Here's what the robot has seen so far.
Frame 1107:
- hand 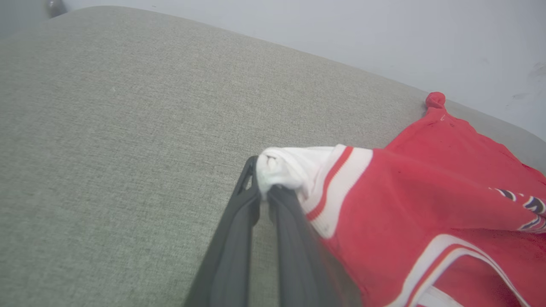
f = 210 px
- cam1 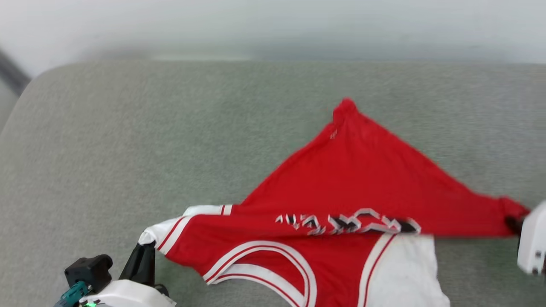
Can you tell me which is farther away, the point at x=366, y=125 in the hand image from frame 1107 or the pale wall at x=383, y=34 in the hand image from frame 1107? pale wall at x=383, y=34 in the hand image from frame 1107
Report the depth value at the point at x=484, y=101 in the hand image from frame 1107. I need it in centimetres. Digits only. 63.3
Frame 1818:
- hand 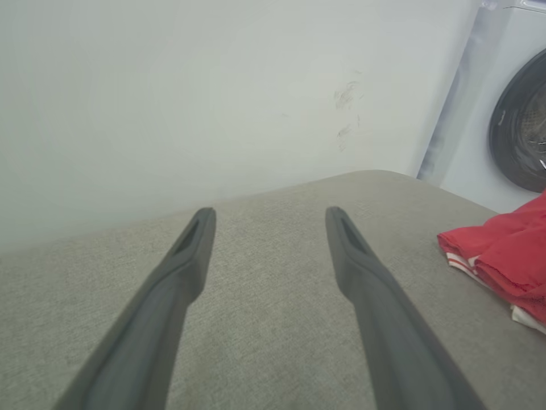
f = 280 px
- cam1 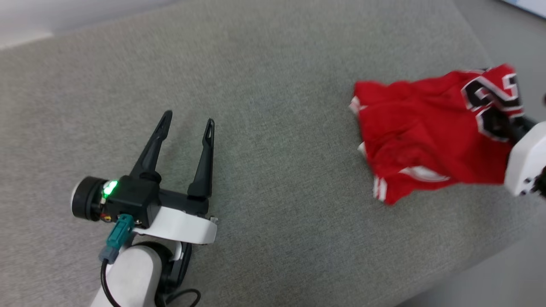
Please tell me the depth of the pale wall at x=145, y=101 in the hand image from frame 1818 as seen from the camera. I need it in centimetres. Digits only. 43.2
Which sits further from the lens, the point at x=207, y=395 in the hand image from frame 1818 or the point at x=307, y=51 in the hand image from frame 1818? point at x=307, y=51 in the hand image from frame 1818
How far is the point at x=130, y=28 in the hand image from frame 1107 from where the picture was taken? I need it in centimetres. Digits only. 30.0
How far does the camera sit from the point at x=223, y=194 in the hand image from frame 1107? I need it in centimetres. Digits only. 16.0
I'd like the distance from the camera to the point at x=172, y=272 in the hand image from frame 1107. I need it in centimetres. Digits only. 12.3
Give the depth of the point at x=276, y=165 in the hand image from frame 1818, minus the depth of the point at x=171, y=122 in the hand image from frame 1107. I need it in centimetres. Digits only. 44.4
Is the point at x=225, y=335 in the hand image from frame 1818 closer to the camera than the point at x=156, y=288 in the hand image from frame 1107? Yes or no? No.
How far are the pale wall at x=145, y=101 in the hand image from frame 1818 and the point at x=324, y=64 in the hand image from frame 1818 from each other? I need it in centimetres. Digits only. 37.6
